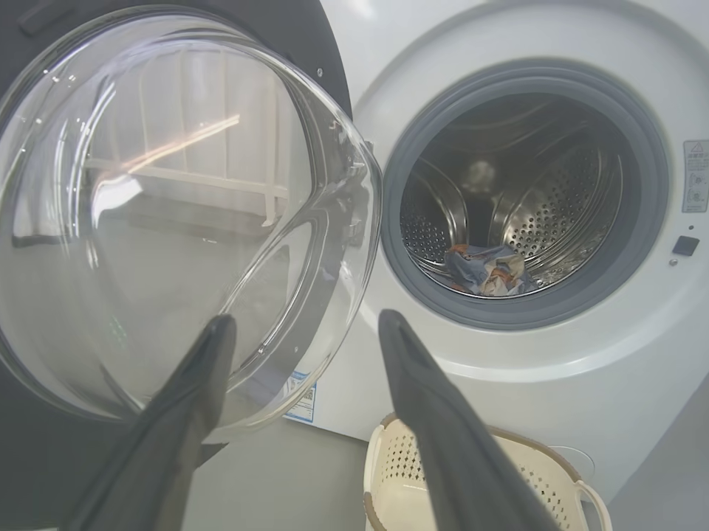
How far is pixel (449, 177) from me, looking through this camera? about 71.3 cm
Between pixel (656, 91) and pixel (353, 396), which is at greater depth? pixel (353, 396)
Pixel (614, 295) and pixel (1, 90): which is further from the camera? pixel (614, 295)
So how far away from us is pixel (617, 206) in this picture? about 44.3 cm
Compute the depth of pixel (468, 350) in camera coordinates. about 53.3 cm
